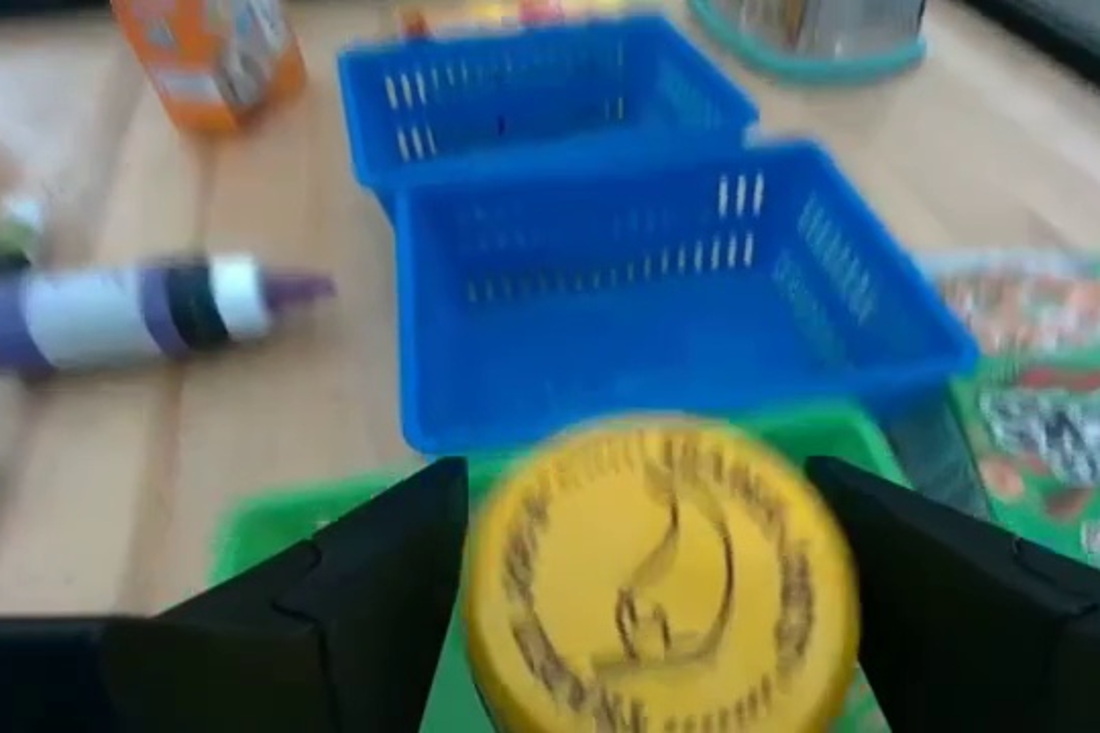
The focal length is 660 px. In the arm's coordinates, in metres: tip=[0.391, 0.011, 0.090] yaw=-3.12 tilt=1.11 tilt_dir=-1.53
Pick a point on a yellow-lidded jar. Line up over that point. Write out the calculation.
Yellow-lidded jar: pixel (658, 575)
Going straight down, the gripper lands at: (624, 671)
Offset right in the image ≈ 0.000 m
Offset up in the image ≈ -0.029 m (measured parallel to the ground, though from here the point appears above the landing spot)
Image right, in the arm's axes = (cos(yaw), sin(yaw)) = (cos(-3.12), sin(-3.12)) = (-1.000, -0.022)
Image up, in the arm's axes = (-sin(yaw), cos(yaw)) = (0.022, -1.000)
Move = offset right × image right + offset up × image up = 0.000 × (-1.000, -0.022) + (-0.029) × (0.022, -1.000) = (-0.001, 0.029) m
New position = tip + move = (0.391, 0.011) + (-0.001, 0.029) = (0.390, 0.040) m
Distance to move = √((-0.001)² + 0.029²) = 0.029 m
Lined up before the move (within 0.02 m)? 0.029 ≥ 0.02, so no
